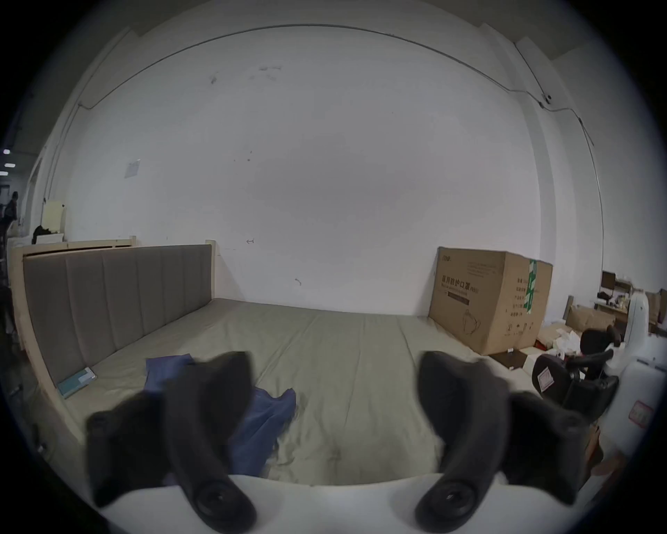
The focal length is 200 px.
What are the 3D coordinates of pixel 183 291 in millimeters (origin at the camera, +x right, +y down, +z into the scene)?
(-766, 118, 815)

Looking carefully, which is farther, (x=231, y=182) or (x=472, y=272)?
(x=231, y=182)

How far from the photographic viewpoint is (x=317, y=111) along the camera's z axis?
1.091 m

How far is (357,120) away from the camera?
111.2 cm

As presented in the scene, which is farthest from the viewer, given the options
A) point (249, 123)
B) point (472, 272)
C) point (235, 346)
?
point (249, 123)

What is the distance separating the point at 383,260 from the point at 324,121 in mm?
1024

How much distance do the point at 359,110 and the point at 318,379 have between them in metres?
1.572

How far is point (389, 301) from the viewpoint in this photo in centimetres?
126.9

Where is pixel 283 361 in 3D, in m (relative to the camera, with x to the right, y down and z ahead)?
(-0.171, 0.320, 0.617)

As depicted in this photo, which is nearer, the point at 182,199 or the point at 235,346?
the point at 235,346

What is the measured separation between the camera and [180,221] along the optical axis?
112.0cm

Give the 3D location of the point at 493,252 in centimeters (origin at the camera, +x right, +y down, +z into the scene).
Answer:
(75.5, -7.1, 73.3)

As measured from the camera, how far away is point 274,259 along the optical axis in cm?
119.9

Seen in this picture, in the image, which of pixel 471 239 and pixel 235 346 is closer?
pixel 235 346

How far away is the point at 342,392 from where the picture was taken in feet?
1.624

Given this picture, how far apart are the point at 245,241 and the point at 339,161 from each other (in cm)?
79.0

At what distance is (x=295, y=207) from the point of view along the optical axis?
3.838 feet

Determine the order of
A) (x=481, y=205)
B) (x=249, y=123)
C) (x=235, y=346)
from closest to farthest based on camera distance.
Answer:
(x=235, y=346), (x=249, y=123), (x=481, y=205)

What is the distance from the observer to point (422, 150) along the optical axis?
3.772 ft

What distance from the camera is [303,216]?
1179mm

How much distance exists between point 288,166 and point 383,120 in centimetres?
74.6

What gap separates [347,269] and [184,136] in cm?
165.6

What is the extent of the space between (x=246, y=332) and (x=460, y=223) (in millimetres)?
1501
